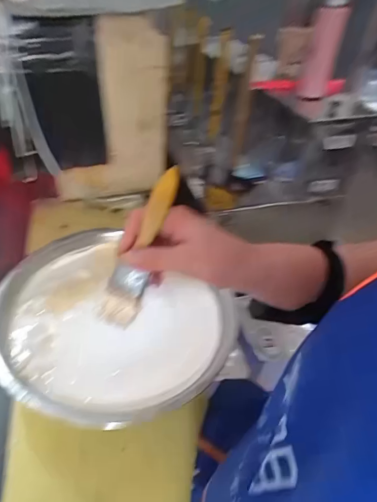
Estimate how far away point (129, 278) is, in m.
0.327
